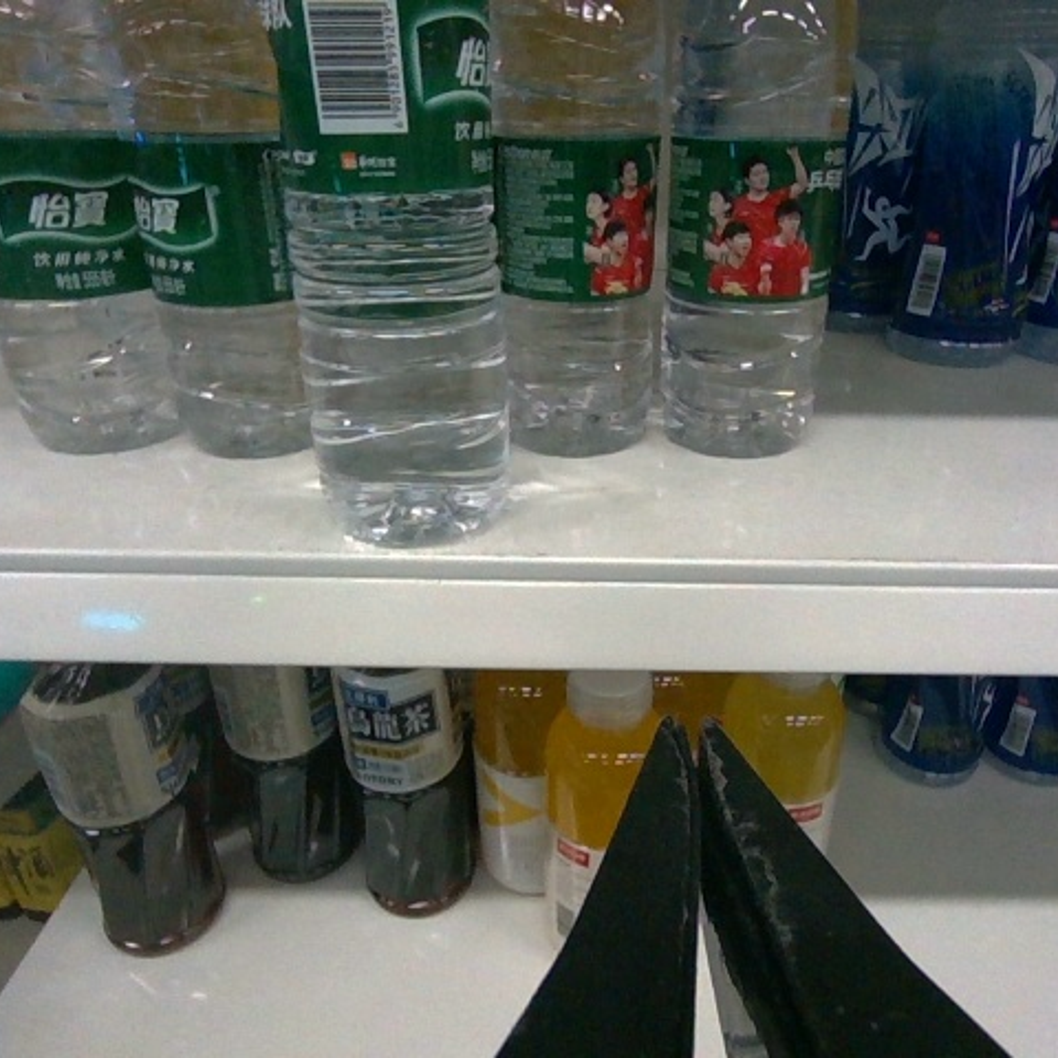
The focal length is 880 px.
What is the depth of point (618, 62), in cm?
29.1
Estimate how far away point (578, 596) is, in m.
0.280
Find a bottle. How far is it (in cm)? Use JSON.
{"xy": [386, 175], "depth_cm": 22.7}
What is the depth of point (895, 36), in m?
0.439
